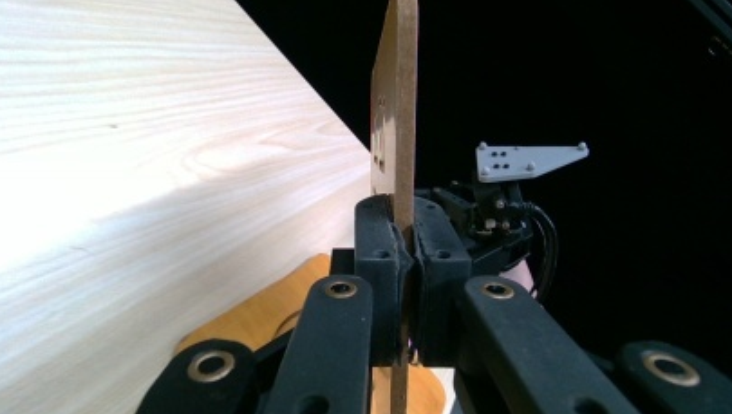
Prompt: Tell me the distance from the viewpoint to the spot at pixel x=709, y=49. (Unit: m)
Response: 0.749

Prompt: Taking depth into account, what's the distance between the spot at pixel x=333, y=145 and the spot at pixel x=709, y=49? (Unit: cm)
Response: 79.7

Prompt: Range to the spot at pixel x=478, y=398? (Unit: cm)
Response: 7.0

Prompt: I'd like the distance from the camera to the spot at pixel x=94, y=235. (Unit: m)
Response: 0.204

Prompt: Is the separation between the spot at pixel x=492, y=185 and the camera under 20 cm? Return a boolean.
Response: false

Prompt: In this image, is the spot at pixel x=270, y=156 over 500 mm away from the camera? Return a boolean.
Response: false

